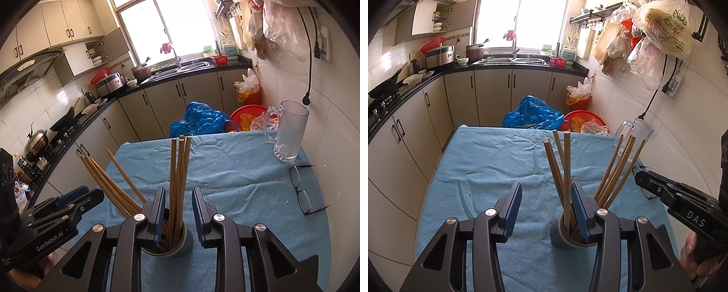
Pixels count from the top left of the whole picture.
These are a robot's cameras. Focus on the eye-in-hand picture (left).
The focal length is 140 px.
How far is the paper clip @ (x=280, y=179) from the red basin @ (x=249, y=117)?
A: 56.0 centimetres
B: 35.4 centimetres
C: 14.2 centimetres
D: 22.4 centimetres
A: 56.0 centimetres
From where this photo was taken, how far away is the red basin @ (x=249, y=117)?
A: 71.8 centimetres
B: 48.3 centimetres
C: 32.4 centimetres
A: 71.8 centimetres
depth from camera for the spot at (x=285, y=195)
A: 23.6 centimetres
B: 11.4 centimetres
A: 23.6 centimetres
